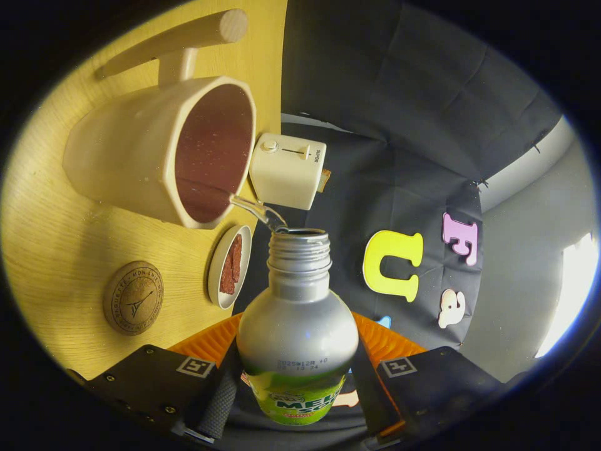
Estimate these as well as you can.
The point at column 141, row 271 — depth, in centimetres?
14.7 cm
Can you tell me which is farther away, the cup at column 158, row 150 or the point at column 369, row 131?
the point at column 369, row 131
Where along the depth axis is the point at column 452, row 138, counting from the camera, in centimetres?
76.9 cm
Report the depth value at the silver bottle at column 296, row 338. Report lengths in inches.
3.1 in
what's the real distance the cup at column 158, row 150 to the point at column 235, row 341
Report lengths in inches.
4.4 in
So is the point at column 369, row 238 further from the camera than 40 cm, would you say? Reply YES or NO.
YES
